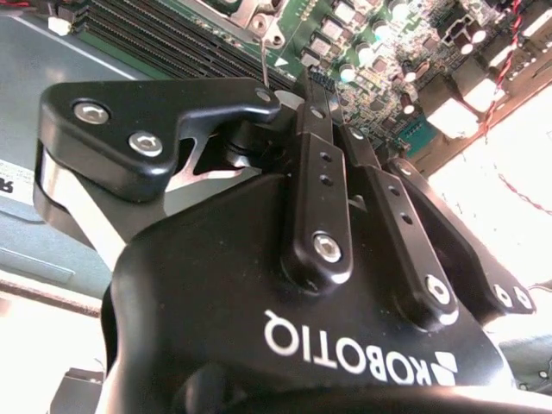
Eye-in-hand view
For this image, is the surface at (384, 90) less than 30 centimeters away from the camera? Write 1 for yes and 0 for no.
1
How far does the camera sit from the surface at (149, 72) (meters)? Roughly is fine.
Approximately 0.21 meters.
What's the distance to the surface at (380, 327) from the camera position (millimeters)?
Approximately 63 millimeters.
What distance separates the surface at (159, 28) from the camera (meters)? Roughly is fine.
Approximately 0.19 meters.
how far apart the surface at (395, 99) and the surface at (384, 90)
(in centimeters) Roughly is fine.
Approximately 1 centimeter.
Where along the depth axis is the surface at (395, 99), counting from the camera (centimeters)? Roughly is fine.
Approximately 21 centimeters.
